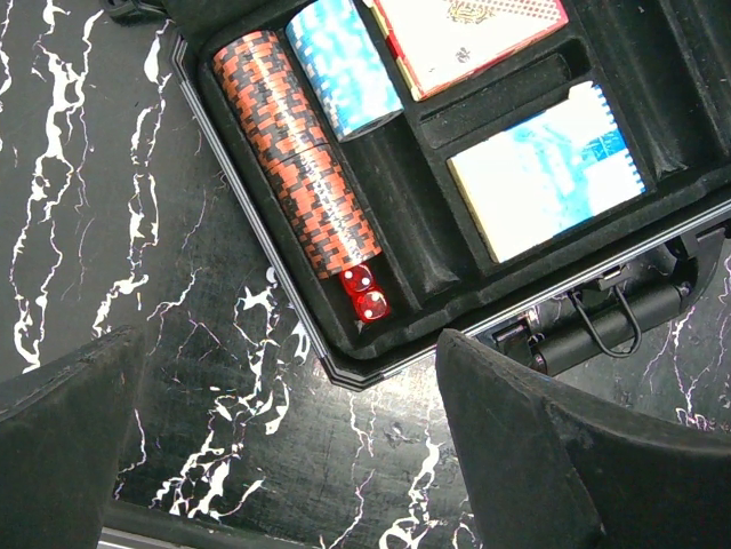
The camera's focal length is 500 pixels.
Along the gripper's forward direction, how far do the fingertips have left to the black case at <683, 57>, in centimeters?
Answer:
Close to 18.5 cm.
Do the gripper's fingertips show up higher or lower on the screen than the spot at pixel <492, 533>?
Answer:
In the photo, the gripper's fingertips appear higher than the spot at pixel <492, 533>.
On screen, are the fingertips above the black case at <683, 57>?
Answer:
Nope.
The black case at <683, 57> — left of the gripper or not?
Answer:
Nope.
